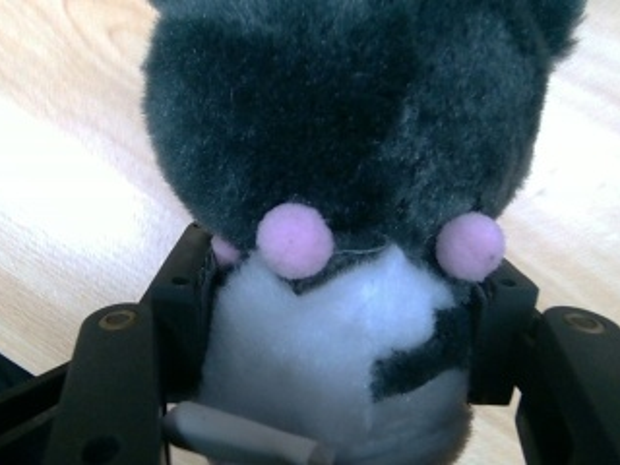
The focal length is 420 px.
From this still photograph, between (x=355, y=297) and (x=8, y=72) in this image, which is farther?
(x=8, y=72)

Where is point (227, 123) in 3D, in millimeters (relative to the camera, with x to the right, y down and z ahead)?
(-13, -18, 68)

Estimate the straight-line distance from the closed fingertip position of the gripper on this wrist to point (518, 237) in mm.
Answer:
98

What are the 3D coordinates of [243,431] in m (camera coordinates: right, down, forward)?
(-0.010, 0.030, 0.062)

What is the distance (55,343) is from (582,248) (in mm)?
218

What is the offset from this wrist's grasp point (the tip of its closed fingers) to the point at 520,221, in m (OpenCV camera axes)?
(0.080, -0.011, 0.058)

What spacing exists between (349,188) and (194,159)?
2.7cm

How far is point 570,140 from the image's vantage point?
0.168 metres

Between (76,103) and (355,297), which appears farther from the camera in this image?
(76,103)

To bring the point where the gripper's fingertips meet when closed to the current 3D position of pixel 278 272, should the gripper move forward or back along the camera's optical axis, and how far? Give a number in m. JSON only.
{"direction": "back", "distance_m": 0.040}

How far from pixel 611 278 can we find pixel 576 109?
0.069 m

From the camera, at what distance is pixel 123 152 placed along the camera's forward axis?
0.537 ft

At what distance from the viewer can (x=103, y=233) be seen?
0.166 meters

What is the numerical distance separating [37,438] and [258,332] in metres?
0.037

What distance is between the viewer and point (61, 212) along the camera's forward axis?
0.541 ft

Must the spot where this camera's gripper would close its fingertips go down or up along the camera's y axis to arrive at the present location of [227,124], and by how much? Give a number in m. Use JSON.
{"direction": "up", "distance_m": 0.024}

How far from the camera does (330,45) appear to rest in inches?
2.45

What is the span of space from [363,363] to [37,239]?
15.4cm

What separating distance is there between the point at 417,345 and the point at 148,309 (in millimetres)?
48

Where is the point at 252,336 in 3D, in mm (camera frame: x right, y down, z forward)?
(-10, 19, 76)

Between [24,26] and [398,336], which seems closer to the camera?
[398,336]

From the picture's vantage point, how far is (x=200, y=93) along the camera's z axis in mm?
67

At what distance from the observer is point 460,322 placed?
7.9cm

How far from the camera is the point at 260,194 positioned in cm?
7.1

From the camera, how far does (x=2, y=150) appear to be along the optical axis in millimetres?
162
